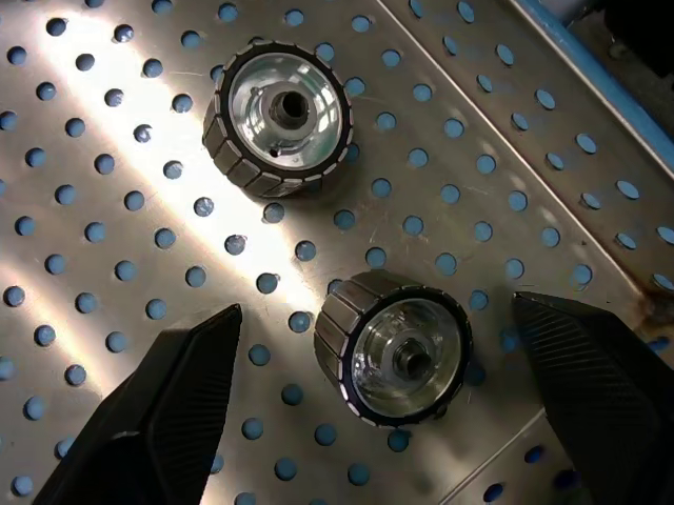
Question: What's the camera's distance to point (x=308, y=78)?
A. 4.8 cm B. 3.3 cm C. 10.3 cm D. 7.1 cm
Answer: C

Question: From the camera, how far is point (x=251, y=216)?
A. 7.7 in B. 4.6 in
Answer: B

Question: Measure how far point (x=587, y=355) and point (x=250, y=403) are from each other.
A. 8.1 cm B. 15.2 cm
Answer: A

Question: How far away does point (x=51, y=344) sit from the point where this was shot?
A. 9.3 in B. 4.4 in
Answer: B

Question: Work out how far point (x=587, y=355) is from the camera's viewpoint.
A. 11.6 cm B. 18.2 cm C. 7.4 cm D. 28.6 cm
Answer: C

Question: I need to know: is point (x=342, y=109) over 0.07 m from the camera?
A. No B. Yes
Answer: B

